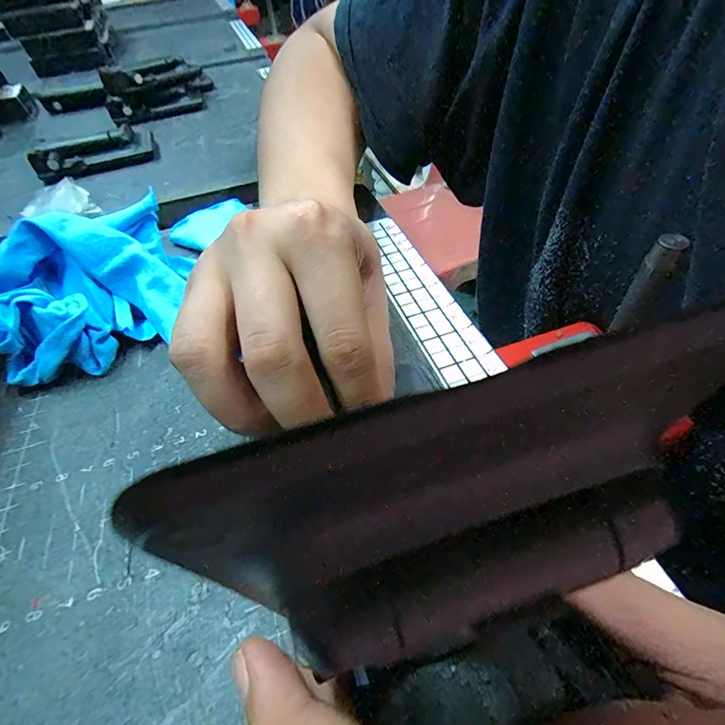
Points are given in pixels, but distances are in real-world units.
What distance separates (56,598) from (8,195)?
0.41 meters

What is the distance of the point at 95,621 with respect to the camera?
0.13m

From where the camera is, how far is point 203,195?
1.106 feet

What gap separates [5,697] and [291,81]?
14.31 inches

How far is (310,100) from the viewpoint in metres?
0.28

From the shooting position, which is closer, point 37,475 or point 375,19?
point 37,475

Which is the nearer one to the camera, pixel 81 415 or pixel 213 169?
pixel 81 415

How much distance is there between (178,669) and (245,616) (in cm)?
2.3

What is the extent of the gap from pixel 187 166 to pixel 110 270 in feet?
0.71

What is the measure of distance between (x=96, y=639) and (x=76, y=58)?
952 mm

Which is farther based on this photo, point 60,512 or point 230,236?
point 60,512

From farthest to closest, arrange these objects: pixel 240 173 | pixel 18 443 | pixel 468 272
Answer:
pixel 468 272
pixel 240 173
pixel 18 443

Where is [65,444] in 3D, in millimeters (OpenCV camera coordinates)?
(-137, 38, 180)

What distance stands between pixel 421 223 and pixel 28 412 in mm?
1096

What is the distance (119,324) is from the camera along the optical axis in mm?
211

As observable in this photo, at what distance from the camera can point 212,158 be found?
14.97 inches

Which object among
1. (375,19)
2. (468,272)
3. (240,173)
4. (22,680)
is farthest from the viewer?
(468,272)

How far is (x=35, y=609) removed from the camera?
0.14 metres

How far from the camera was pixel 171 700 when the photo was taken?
117 millimetres

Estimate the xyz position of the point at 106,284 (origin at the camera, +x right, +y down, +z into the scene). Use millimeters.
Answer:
(-140, -43, 214)

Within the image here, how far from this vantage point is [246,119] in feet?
1.47

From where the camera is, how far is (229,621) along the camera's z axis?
0.13 m

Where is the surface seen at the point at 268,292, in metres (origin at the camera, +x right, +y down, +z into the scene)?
(-0.030, -0.022, 0.124)
